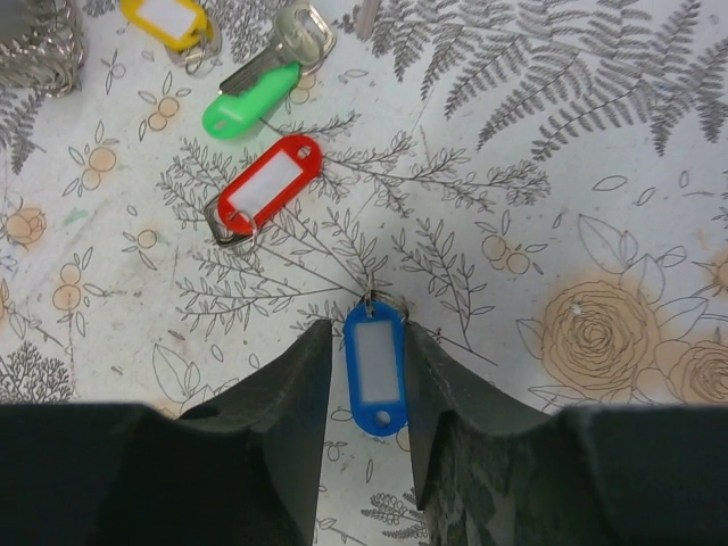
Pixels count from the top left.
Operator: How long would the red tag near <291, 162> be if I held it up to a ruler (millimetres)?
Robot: 49 millimeters
